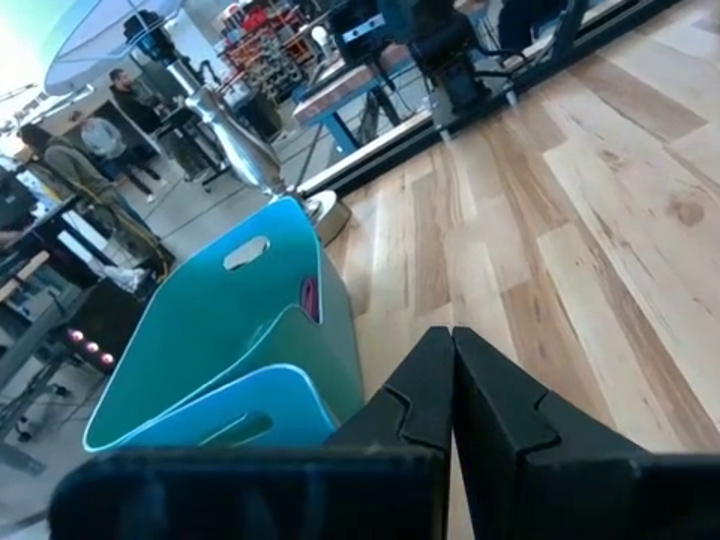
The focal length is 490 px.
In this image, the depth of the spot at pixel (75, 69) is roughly 0.575 meters.
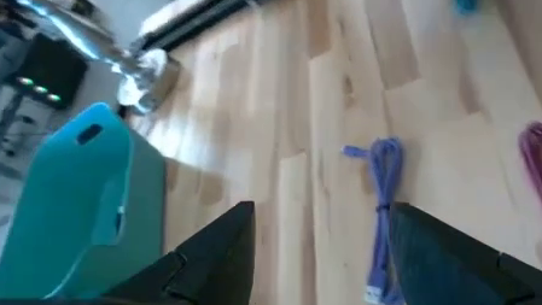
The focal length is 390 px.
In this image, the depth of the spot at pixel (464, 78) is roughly 0.375 meters.
